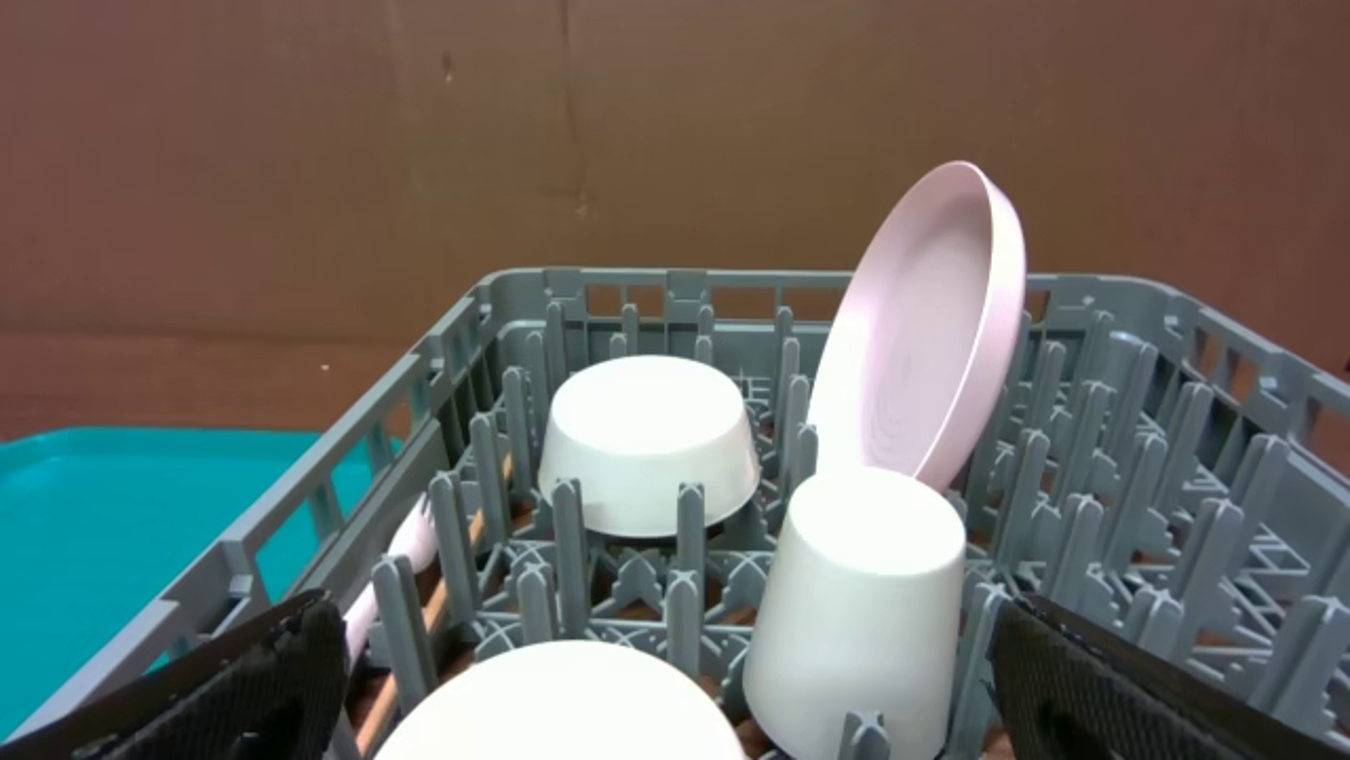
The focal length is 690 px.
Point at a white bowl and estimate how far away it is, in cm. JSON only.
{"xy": [648, 423], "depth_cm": 32.5}
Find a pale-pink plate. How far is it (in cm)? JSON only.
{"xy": [920, 345], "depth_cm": 34.3}
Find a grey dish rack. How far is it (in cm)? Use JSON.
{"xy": [1100, 478], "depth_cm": 39.4}
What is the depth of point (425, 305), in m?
0.642
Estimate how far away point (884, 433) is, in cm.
35.1
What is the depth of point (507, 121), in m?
0.561
